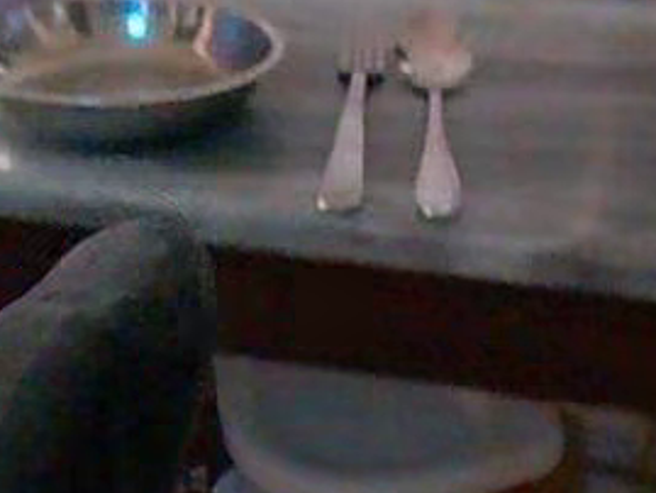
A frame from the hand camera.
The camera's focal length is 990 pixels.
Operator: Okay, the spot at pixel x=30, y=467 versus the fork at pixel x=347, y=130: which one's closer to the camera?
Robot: Should be the spot at pixel x=30, y=467.
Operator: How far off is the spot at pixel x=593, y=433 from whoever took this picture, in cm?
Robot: I'd estimate 90.0 centimetres.
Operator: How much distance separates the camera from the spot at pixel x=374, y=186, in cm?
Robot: Its depth is about 37.6 centimetres.
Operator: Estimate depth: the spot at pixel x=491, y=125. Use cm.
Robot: Depth: 42.8 centimetres.
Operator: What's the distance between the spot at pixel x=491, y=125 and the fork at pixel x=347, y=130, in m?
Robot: Close to 0.067 metres.
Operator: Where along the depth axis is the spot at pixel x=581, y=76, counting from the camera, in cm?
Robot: Approximately 48.3 centimetres.
